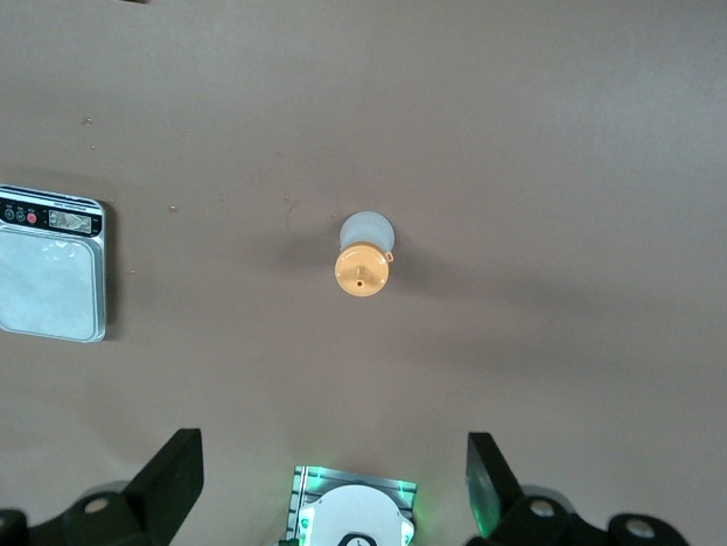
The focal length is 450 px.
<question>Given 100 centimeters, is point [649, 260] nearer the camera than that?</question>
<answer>Yes.</answer>
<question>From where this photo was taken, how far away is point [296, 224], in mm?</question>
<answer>~596 millimeters.</answer>
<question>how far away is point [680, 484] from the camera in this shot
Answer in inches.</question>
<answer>~27.0 inches.</answer>
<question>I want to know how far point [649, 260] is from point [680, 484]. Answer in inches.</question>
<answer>~14.9 inches.</answer>
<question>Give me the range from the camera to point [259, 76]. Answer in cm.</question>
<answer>~54.4 centimeters.</answer>
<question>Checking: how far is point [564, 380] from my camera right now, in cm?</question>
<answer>~64.3 centimeters.</answer>
